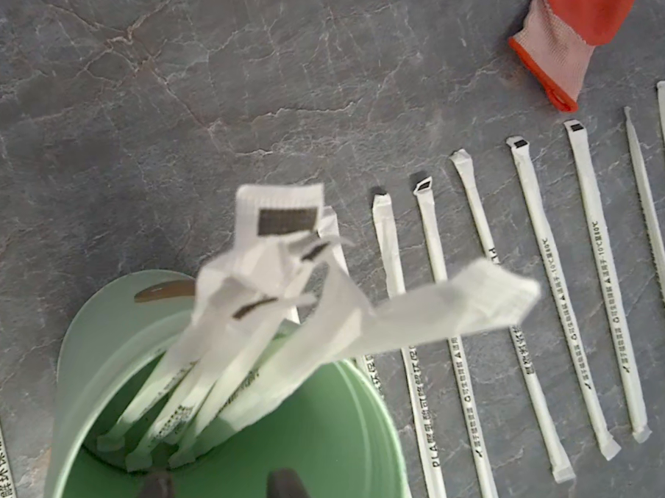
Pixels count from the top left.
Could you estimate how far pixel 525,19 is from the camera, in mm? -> 388 mm
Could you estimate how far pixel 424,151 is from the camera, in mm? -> 356 mm
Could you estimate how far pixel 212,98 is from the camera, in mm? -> 282 mm
